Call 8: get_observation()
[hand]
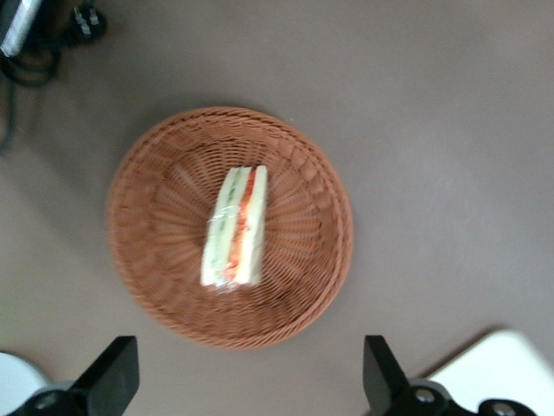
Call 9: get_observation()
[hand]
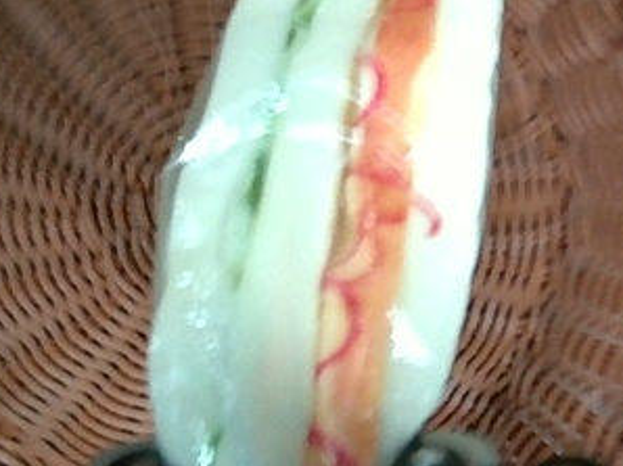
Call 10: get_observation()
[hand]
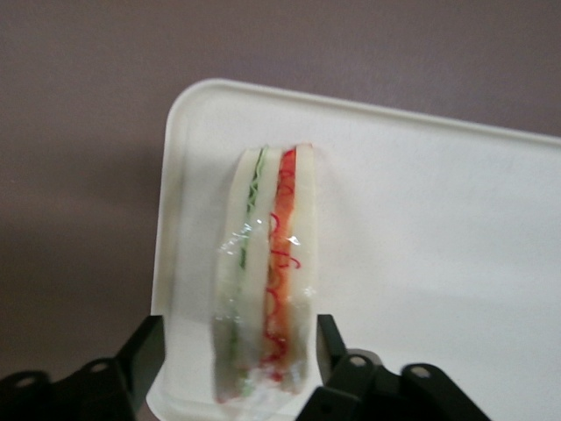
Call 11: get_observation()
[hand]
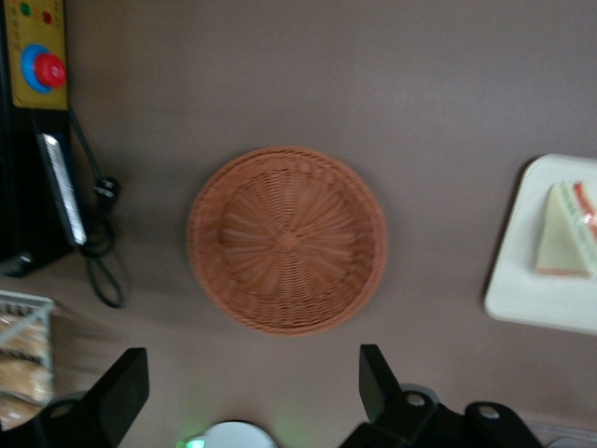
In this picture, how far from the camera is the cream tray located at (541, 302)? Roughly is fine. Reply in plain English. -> 0.59 m from the camera.
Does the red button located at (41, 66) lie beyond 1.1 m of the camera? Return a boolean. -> false
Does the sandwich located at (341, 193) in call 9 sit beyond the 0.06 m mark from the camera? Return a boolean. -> true
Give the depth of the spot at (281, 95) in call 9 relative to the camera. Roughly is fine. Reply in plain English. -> Looks like 0.12 m.
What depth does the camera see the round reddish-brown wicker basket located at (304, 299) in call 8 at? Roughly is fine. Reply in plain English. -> I'd say 0.48 m.
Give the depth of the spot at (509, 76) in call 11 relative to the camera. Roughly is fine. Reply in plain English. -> Close to 0.50 m.
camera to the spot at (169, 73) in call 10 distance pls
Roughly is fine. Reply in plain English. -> Roughly 0.22 m.
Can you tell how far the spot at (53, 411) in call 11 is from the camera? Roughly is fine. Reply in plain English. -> 0.10 m from the camera.
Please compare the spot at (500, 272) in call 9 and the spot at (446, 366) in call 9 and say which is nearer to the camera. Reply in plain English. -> Pretty sure it's the spot at (446, 366) in call 9.
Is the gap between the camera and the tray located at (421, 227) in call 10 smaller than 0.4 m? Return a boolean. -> true
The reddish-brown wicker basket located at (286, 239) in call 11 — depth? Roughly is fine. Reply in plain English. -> Looks like 0.57 m.
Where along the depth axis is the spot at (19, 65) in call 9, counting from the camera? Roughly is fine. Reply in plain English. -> The camera is 0.26 m from the spot at (19, 65) in call 9.
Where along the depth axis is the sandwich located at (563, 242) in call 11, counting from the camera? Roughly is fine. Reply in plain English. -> 0.56 m.
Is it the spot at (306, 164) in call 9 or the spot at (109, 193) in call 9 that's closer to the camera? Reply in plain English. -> The spot at (306, 164) in call 9 is the nearer one.
